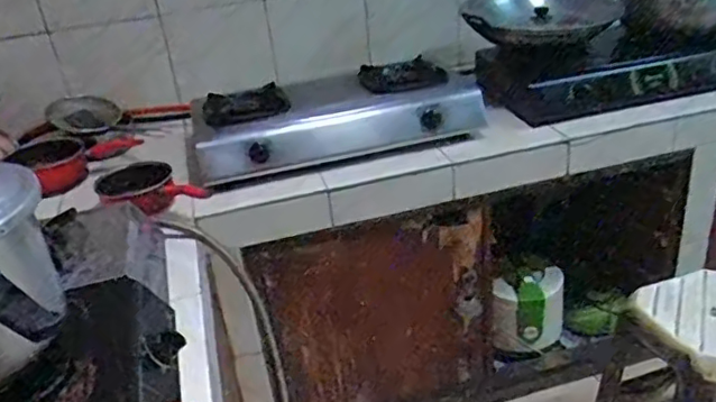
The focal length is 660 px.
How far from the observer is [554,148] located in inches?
57.69

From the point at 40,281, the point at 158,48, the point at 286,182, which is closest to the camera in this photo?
the point at 40,281

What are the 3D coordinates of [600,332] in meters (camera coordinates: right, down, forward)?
(0.679, 0.369, 1.832)

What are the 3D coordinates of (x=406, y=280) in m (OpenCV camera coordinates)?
(0.119, 0.193, 1.595)

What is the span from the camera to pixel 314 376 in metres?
1.614

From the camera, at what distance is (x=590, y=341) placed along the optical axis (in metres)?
1.828

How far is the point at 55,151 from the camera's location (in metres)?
1.626

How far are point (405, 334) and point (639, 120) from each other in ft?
2.457

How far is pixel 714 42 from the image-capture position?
1525 millimetres

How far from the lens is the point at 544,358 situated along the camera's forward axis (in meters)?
1.815

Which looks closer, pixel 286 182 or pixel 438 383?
pixel 286 182

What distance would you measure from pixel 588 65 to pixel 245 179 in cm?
84.1

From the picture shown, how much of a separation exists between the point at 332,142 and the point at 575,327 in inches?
35.90

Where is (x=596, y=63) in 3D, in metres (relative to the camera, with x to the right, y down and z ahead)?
(0.558, -0.322, 1.534)

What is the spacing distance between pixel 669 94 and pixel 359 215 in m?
0.809

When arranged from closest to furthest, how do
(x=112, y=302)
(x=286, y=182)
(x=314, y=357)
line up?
(x=112, y=302) < (x=286, y=182) < (x=314, y=357)

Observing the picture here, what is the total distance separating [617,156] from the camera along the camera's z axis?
4.958 feet

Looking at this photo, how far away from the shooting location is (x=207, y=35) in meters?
1.924

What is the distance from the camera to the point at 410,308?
1637 mm

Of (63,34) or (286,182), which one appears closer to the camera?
(286,182)

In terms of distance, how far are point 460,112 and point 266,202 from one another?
0.484 meters

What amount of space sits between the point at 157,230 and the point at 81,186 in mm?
395
